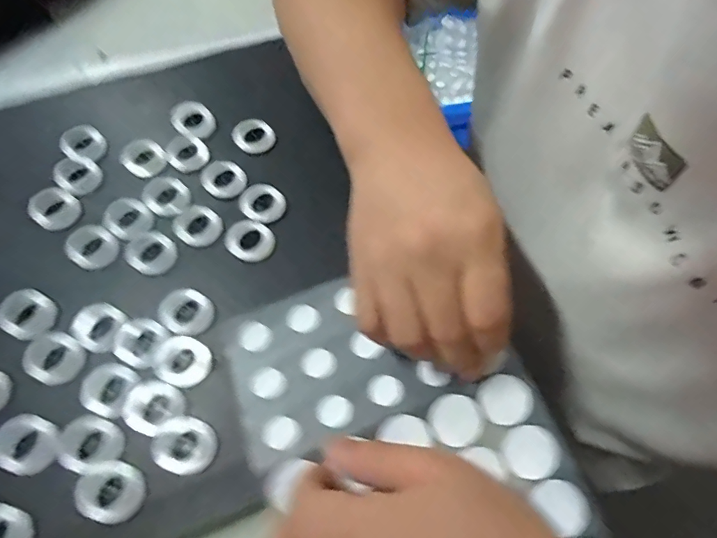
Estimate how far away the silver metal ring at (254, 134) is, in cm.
33.4
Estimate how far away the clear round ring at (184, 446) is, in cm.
24.1
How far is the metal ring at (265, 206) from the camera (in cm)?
30.4
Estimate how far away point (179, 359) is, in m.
0.257
